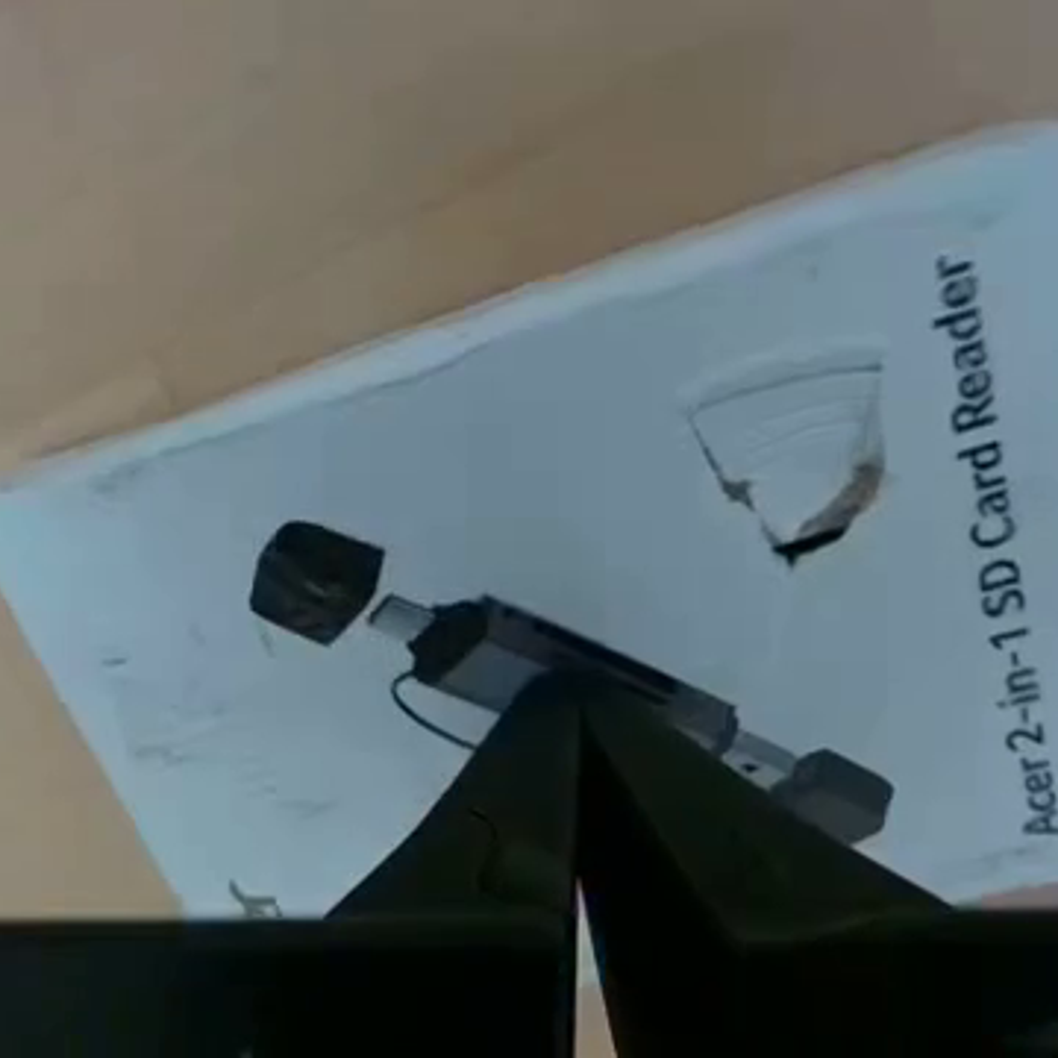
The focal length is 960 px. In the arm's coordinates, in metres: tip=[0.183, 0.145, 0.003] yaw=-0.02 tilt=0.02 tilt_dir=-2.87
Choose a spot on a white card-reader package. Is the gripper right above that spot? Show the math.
White card-reader package: at (612, 504)
Going straight down, the gripper lands at: (553, 653)
Error right in the image ≈ 0.005 m
Error up in the image ≈ 0.024 m
Image right, in the arm's axes = (cos(yaw), sin(yaw)) = (cos(-0.02), sin(-0.02)) = (1.000, -0.020)
Image up, in the arm's axes = (-sin(yaw), cos(yaw)) = (0.020, 1.000)
Move = error right · image right + error up · image up = 0.005 · (1.000, -0.020) + 0.024 · (0.020, 1.000) = (0.005, 0.024) m
Target = tip + move = (0.183, 0.145) + (0.005, 0.024) = (0.188, 0.169) m
Distance to move = √(0.005² + 0.024²) = 0.025 m
Lined up (within 0.02 m)? 0.025 ≥ 0.02, so no
